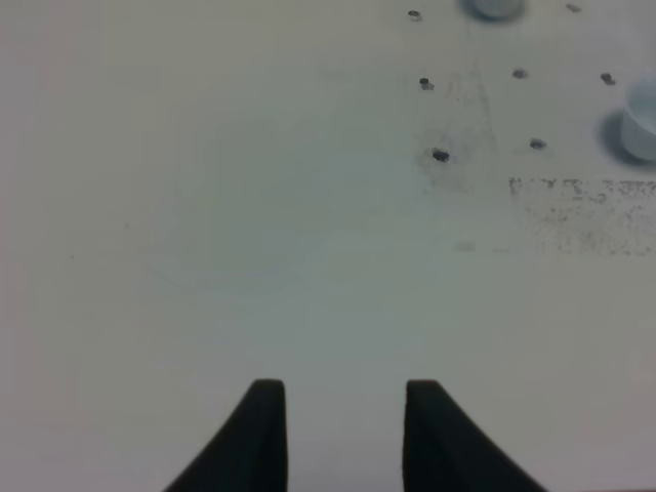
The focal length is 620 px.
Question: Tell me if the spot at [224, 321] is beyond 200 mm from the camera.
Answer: Yes.

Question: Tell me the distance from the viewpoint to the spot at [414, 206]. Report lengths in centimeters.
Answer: Depth: 40.4 cm.

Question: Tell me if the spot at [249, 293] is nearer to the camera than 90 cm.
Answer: Yes.

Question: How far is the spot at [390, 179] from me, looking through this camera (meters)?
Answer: It's roughly 0.415 m from the lens.

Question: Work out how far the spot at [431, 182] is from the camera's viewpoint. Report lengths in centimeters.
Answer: The depth is 41.4 cm.

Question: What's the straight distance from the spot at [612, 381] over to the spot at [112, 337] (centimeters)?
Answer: Around 27.8 cm, point to point.

